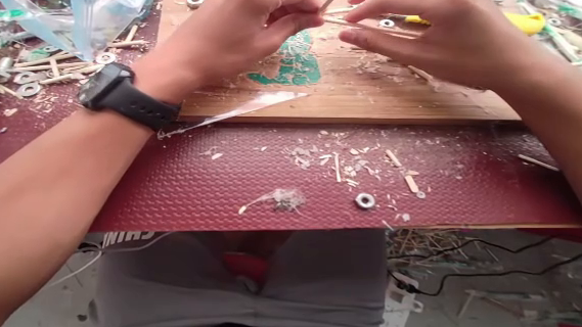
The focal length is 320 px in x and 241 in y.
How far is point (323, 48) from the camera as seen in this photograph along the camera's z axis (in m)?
0.28

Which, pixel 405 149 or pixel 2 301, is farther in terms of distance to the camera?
pixel 405 149

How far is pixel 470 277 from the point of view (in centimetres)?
121.0

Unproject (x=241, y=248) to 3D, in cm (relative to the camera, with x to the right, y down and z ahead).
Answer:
(-11.9, 25.1, 80.6)

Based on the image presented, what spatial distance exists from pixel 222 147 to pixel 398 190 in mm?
143

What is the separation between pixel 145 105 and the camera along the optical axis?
0.18 m

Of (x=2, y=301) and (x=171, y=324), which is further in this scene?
(x=171, y=324)

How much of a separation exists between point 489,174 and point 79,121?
308 millimetres

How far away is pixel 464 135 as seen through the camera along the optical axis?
0.976 ft

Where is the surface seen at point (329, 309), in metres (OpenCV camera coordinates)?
(0.049, 0.273, 0.555)

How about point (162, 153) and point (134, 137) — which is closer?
point (134, 137)

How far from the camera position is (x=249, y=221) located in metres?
0.25

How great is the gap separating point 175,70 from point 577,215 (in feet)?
1.08

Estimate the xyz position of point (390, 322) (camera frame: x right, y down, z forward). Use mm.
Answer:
(263, 568, 1093)

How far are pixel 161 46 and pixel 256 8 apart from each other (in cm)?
7.2

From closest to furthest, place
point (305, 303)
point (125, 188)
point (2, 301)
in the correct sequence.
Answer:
point (2, 301) → point (125, 188) → point (305, 303)

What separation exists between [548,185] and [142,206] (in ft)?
1.03

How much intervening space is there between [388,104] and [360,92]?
0.083 ft

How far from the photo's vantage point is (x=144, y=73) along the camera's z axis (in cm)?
18.6

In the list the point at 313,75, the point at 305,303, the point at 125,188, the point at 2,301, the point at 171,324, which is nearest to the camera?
the point at 2,301

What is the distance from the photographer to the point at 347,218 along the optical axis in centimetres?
26.0

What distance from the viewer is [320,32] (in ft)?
0.94

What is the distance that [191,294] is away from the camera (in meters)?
0.53
